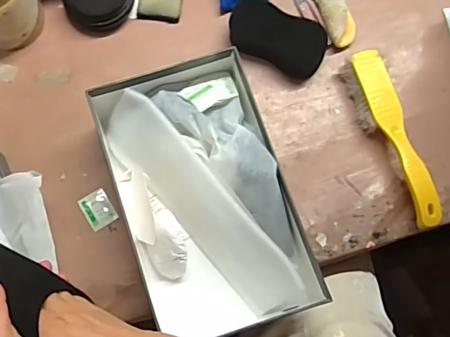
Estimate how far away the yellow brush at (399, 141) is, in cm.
57.0
